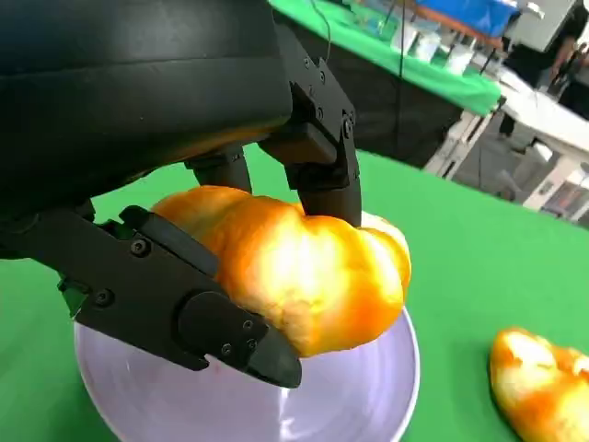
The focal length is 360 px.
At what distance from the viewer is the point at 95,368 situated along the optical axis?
159 mm

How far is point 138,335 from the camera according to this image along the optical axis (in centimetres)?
8.2

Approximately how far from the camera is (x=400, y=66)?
84.7cm

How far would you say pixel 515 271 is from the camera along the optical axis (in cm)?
38.9

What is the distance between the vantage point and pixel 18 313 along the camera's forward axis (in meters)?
0.19

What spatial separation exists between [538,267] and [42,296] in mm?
469

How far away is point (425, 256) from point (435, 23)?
0.81 meters

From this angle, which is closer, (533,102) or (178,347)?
(178,347)

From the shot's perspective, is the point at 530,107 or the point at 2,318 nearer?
the point at 2,318

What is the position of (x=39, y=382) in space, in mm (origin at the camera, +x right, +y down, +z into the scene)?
(-121, 75, 167)

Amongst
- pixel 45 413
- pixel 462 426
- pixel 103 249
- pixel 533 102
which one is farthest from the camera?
pixel 533 102

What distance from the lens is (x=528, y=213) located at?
537mm

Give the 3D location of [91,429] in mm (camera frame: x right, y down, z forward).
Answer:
(-92, 92, 159)

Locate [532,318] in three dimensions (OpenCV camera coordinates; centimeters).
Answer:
(21.6, 8.9, 33.2)

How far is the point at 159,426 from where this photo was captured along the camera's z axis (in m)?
0.16

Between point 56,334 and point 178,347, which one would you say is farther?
point 56,334

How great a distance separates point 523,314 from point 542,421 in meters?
0.14

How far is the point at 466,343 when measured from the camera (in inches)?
10.93

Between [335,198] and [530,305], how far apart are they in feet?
1.02

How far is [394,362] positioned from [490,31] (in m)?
0.97

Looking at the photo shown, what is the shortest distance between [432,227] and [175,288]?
36.3cm

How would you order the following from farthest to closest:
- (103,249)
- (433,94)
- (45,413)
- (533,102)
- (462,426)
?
(533,102)
(433,94)
(462,426)
(45,413)
(103,249)

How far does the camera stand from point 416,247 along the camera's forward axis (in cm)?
36.1
